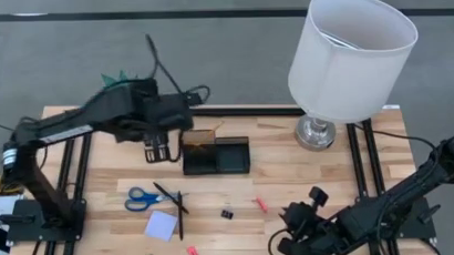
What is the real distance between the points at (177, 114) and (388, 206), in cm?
44.6
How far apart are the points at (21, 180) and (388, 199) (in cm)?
72.0
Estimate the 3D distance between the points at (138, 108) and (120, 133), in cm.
14.1
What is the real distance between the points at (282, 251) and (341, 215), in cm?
18.4
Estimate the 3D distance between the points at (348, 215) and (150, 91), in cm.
49.1
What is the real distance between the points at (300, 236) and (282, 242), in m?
0.049
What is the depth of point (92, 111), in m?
0.617
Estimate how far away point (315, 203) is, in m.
0.876
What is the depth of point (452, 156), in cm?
68.7
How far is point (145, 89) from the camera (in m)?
0.762
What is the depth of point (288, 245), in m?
0.845
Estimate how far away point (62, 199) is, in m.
0.905
